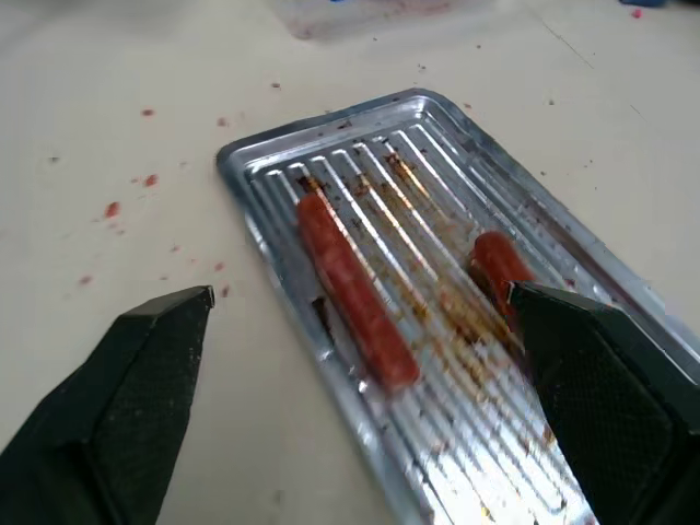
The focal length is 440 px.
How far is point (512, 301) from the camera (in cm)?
10.1
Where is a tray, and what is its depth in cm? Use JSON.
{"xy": [461, 448], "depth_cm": 16.6}
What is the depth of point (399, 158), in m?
0.250
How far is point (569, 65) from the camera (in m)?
0.318
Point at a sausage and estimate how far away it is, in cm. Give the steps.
Position in the image: (348, 284)
Endpoints: (333, 303), (371, 283)
Size in the image = √((371 − 333)² + (303 − 283)²) = 43 px
Actual size ≈ 1.9 cm
Depth = focal length × actual size ÷ size in the image = 440 × 1.9 ÷ 43 = 19.4 cm
